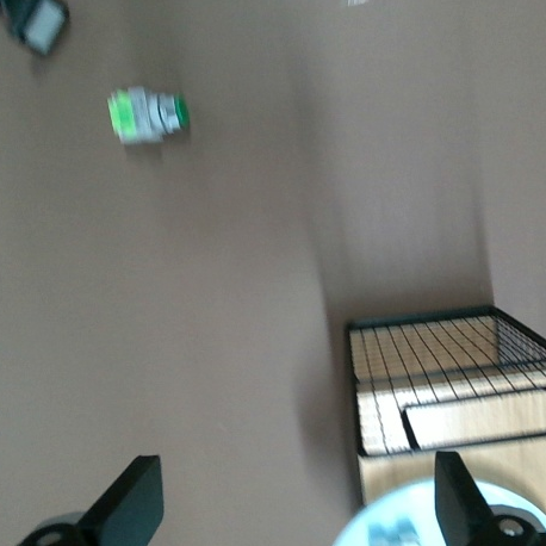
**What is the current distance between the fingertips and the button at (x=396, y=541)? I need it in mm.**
213

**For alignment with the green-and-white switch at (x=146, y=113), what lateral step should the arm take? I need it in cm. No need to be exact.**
16 to the left

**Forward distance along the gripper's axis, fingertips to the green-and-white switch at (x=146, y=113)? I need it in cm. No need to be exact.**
27

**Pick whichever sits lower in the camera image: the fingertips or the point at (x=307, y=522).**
the point at (x=307, y=522)

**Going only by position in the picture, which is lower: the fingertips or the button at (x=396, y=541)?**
the button at (x=396, y=541)

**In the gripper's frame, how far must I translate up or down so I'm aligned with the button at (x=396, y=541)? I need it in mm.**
134 down

